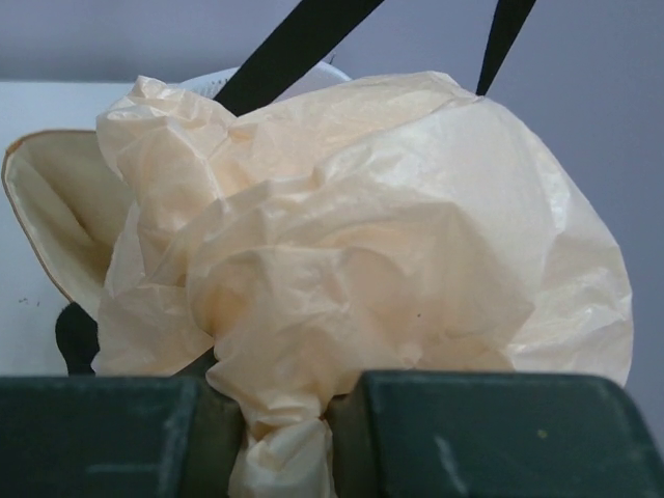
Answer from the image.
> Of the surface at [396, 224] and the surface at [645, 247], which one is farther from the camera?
the surface at [645, 247]
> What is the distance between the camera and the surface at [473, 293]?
8.1 centimeters
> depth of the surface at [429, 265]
7.8 centimeters
